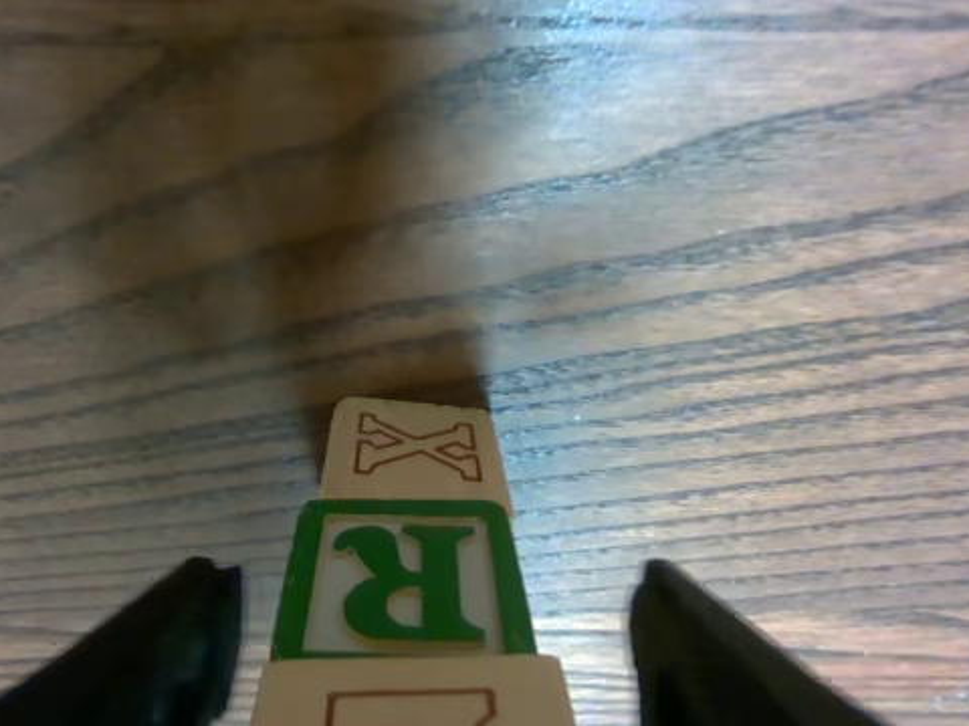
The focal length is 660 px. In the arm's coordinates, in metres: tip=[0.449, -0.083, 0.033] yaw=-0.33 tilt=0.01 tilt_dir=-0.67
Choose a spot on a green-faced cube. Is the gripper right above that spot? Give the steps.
Green-faced cube: at (404, 583)
Where the gripper would land: (408, 452)
Error right in the image ≈ -0.001 m
Error up in the image ≈ 0.011 m (as if seen from straight overhead; perspective puts the point's pixel below the landing spot)
Image right, in the arm's axes = (cos(yaw), sin(yaw)) = (cos(-0.33), sin(-0.33)) = (0.946, -0.324)
Image up, in the arm's axes = (-sin(yaw), cos(yaw)) = (0.324, 0.946)
Move = error right × image right + error up × image up = -0.001 × (0.946, -0.324) + 0.011 × (0.324, 0.946) = (0.003, 0.011) m
Goal = tip + move = (0.449, -0.083) + (0.003, 0.011) = (0.452, -0.072) m
Distance to move = √(0.003² + 0.011²) = 0.011 m
Lined up (within 0.02 m)? 0.011 < 0.02, so yes
